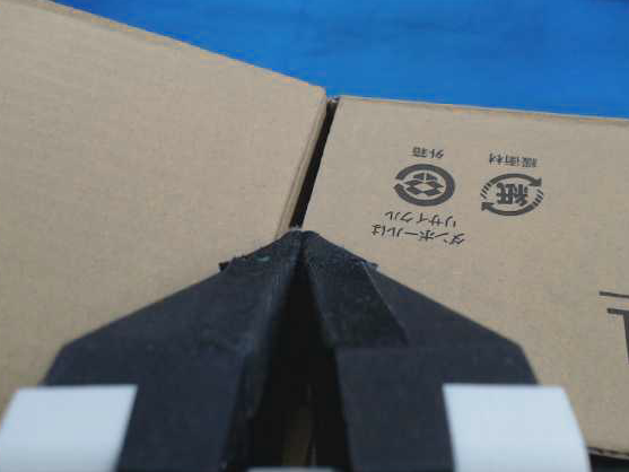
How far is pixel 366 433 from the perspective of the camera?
6.8 cm

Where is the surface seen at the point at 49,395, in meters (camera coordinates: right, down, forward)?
(-0.026, 0.016, 0.070)

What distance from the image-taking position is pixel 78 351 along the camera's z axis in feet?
0.250

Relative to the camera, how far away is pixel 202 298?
3.96 inches

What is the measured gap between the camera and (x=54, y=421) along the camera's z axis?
0.220ft

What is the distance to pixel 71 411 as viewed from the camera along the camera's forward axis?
0.068 meters

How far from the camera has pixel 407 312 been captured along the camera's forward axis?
95 millimetres

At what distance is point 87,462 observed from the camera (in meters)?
0.064

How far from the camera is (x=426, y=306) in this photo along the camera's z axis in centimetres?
9.7

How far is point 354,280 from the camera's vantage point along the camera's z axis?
0.112 meters

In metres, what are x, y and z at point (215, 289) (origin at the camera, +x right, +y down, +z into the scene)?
(-0.015, 0.008, 0.106)
